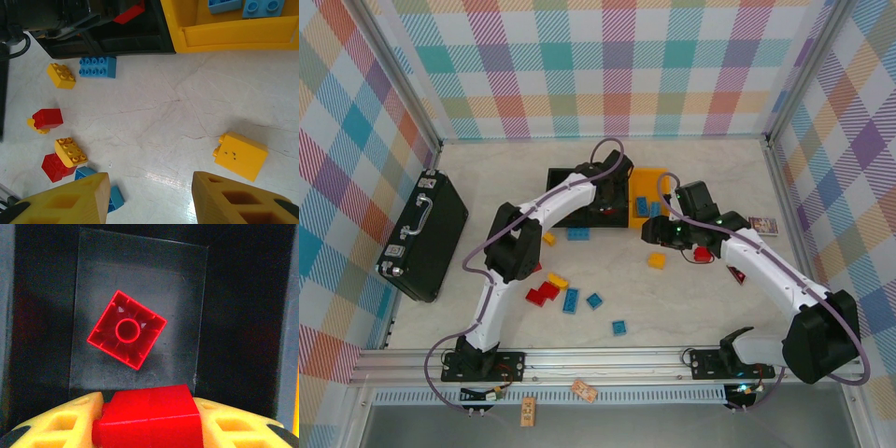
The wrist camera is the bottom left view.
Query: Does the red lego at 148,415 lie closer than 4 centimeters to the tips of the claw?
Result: Yes.
